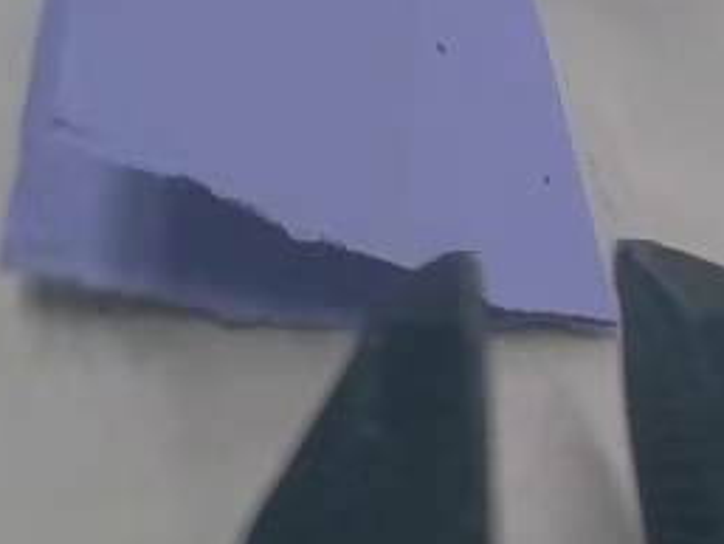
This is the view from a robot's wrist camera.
pixel (446,288) depth estimate ... 89 mm.
depth of pixel (181,12) ... 136 mm.
estimated 3D distance, pixel (150,21) to pixel (181,12) ... 5 mm.
direct distance pixel (432,483)–pixel (559,119) ... 92 mm.
distance camera to pixel (559,119) ... 152 mm.
direct distance pixel (446,288)–pixel (342,119) ... 51 mm.
